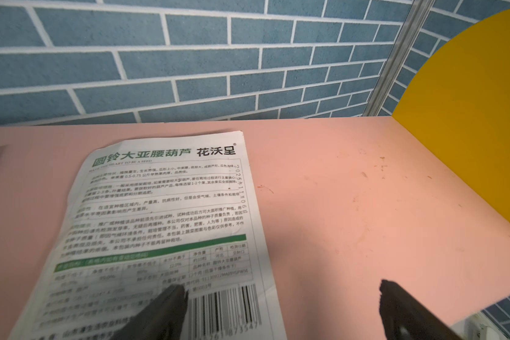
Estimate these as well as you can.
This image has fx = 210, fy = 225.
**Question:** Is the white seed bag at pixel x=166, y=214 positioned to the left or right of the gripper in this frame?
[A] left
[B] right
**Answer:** A

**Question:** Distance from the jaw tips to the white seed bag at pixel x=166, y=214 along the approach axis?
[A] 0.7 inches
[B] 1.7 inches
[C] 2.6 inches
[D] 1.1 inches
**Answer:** B

